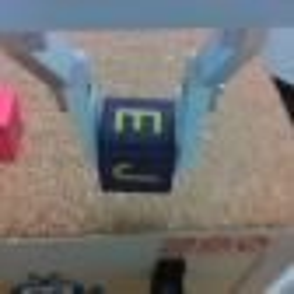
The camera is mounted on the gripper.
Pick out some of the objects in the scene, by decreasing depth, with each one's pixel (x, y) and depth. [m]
1. black plastic part: [169, 271]; 0.273 m
2. pink block: [8, 99]; 0.248 m

